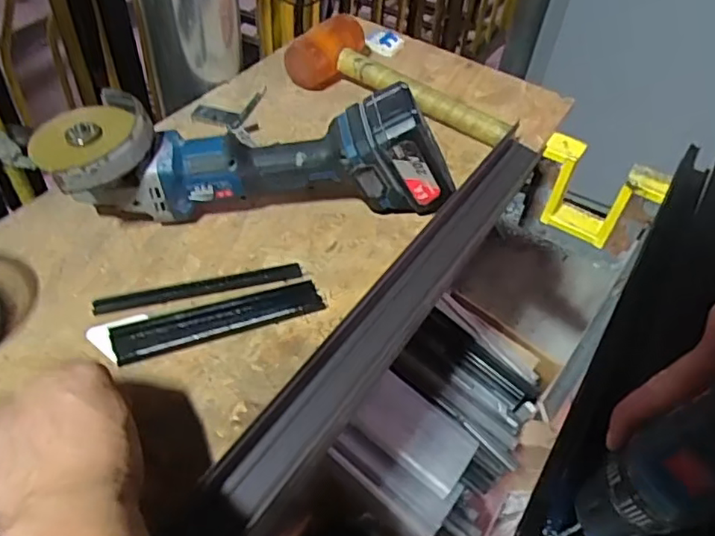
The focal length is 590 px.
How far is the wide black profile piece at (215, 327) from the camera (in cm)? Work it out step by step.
Opposite edges: (112, 348), (317, 291)
Actual span ≈ 18.0 cm
Span in pixels = sqrt((317 - 112)^2 + (348 - 291)^2) = 213 px
Distance from the camera = focal length * actual span / span in pixels = 590 * 18.0 / 213 = 49.9 cm
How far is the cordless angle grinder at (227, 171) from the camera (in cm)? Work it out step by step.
Opposite edges: (29, 157), (441, 149)
Actual span ≈ 38.9 cm
Span in pixels = sqrt((441 - 29)^2 + (157 - 149)^2) = 412 px
Distance from the camera = focal length * actual span / span in pixels = 590 * 38.9 / 412 = 55.7 cm
